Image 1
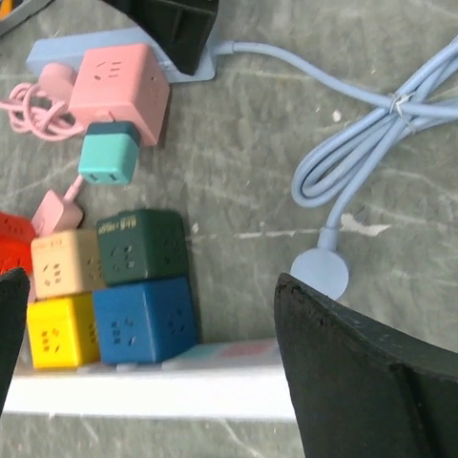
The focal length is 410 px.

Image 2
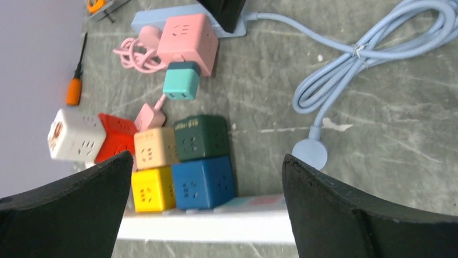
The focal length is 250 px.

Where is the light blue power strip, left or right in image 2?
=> Left.
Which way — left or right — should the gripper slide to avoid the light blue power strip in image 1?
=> Right.
